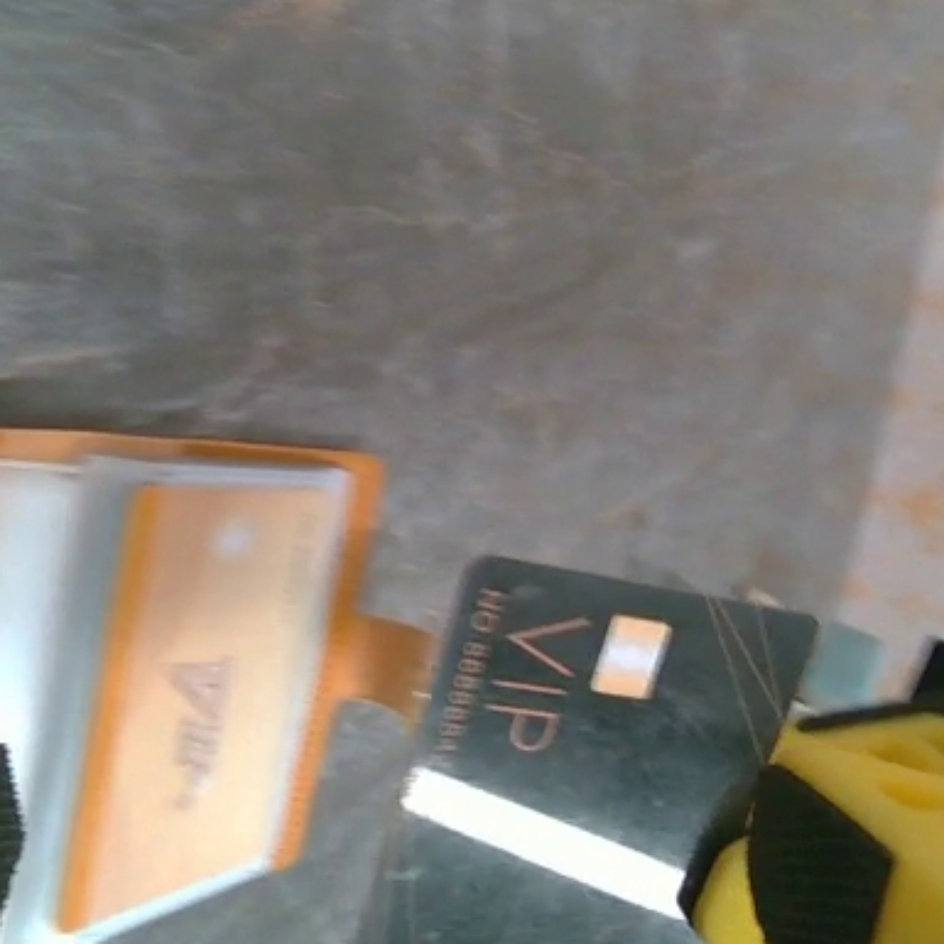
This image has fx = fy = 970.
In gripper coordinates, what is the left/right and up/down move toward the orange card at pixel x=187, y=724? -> left 3.9 centimetres / down 6.3 centimetres
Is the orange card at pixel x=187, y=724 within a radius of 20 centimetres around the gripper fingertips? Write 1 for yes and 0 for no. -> 1
